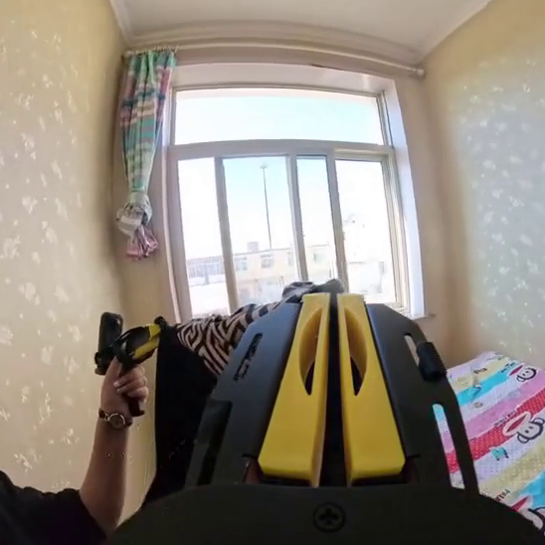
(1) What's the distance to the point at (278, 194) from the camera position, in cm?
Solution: I'd say 191 cm.
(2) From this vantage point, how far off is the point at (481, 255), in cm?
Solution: Approximately 153 cm.
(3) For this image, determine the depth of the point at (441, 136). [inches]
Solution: Roughly 69 in.
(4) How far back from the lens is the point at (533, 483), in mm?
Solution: About 430 mm.
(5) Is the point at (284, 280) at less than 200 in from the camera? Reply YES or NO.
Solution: YES
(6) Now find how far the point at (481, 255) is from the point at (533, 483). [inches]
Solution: 59 in
